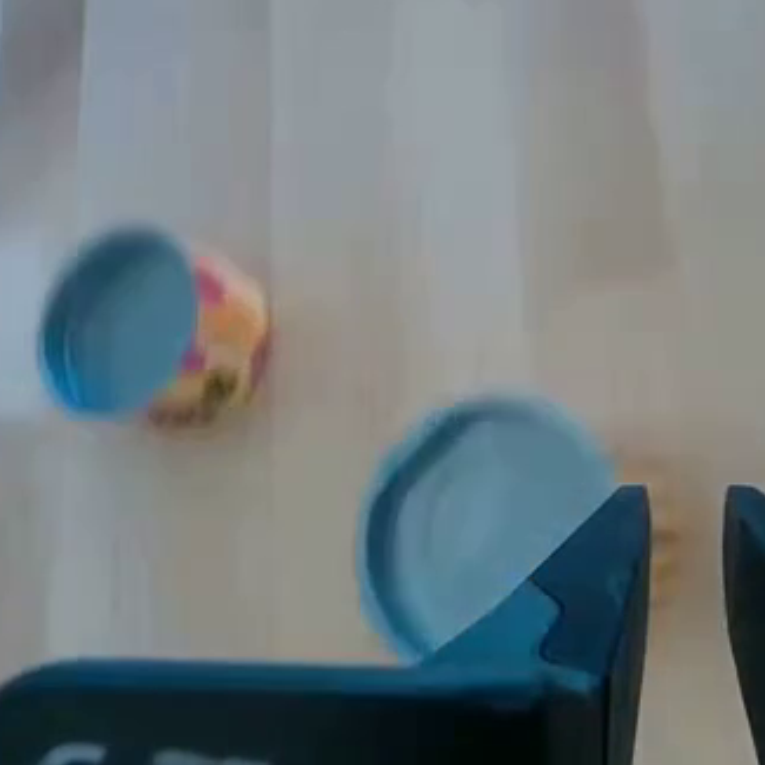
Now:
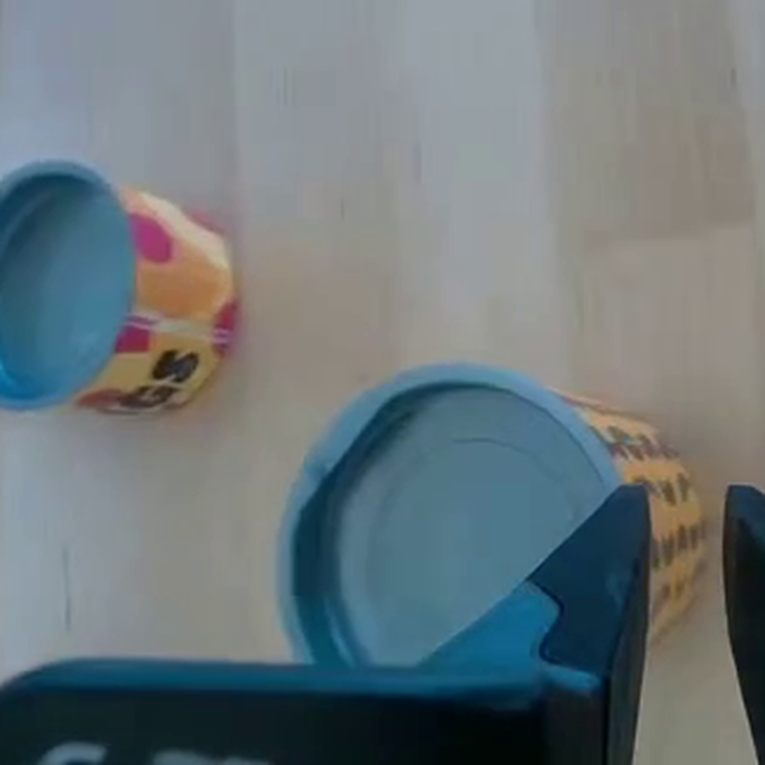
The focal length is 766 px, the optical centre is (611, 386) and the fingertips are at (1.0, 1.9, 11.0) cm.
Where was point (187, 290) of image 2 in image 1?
[233, 324]
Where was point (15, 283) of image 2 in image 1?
[96, 319]
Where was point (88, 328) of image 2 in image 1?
[156, 353]
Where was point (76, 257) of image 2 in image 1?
[146, 298]
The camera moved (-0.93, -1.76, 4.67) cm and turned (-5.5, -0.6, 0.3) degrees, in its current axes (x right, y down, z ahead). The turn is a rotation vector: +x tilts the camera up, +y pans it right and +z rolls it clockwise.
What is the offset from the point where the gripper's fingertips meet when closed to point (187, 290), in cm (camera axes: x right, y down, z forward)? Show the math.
Match in image 1: (233, 324)
Lens distortion: small
Corrected for the turn = (233, 324) rotated by (5.5, 0.6, -0.3) degrees = (238, 252)
Parallax in x = 238 - 187 = 51 px
Pixels from centre = 238 - 611 = -373 px
Depth = (focal length · move right - pixels from centre · move ahead) / parallax = (766 · (-0.93) - (-373) · 4.67) / 51 = (-712.38 - (-1741.91)) / 51 = 1029.53 / 51 = 20.2 cm
Right of the camera = (x - centre x) · depth / focal length = (187 - 611) · 20.2 / 766 = -11.2 cm
Down from the camera = (y - centre y) · depth / focal length = (290 - 386) · 20.2 / 766 = -2.5 cm
From the fingertips = (right, down, depth) - fingertips = (-11.2, -2.5, 20.2) - (1.0, 1.9, 11.0) = (-12.2, -4.4, 9.2) cm
Between the fingers? no
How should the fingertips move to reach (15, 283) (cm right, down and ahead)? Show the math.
Match in image 1: (96, 319)
Lens distortion: small
Corrected for the turn = (96, 319) rotated by (5.5, 0.6, -0.3) degrees = (100, 247)
Parallax in x = 100 - 15 = 85 px
Pixels from centre = 100 - 611 = -511 px
Depth = (focal length · move right - pixels from centre · move ahead) / parallax = (766 · (-0.93) - (-511) · 4.67) / 85 = (-712.38 - (-2386.37)) / 85 = 1673.99 / 85 = 19.7 cm
Right of the camera ≈ -15.5 cm
Down from the camera ≈ -2.7 cm
From the fingertips = (right, down, depth) - fingertips = (-15.5, -2.7, 19.7) - (1.0, 1.9, 11.0) = (-16.5, -4.6, 8.7) cm
Between the fingers? no
